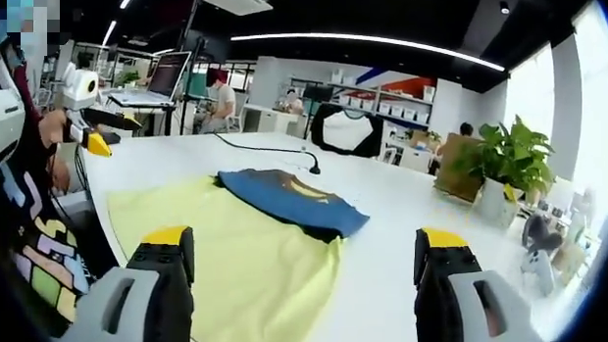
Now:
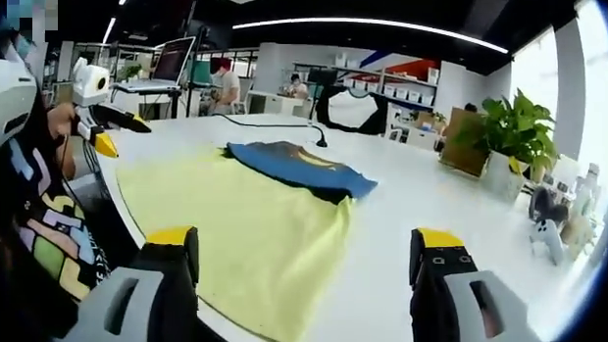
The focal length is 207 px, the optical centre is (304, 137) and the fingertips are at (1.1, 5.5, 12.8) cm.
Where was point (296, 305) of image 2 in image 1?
out of view
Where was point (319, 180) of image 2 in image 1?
[310, 217]
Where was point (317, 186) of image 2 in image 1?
[308, 224]
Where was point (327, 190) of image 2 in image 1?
[317, 229]
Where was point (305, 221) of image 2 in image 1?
[294, 262]
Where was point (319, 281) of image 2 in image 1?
[306, 328]
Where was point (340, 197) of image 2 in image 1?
[331, 237]
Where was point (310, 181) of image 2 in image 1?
[301, 218]
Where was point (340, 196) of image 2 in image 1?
[331, 236]
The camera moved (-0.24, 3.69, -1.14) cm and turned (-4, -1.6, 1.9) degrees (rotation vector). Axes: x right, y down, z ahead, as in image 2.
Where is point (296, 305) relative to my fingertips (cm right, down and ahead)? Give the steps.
Match in image 1: out of view, so can't triangulate
Depth by eye ≈ 12.9 cm
Right of the camera ≈ -0.7 cm
Down from the camera ≈ 14.0 cm
Offset = (right, down, depth) - fingertips = (-0.7, 14.0, 12.9) - (1.1, 5.5, 12.8) = (-1.8, 8.5, 0.1) cm
Is that point where the fingertips would close? no
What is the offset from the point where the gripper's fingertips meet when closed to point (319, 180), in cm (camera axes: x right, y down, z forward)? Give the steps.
Match in image 1: (310, 217)
Lens distortion: too large to triangulate
Depth by eye ≈ 38.8 cm
Right of the camera ≈ 2.7 cm
Down from the camera ≈ 8.3 cm
Offset = (right, down, depth) - fingertips = (2.7, 8.3, 38.8) - (1.1, 5.5, 12.8) = (1.6, 2.8, 26.0) cm
Is that point where the fingertips would close? no
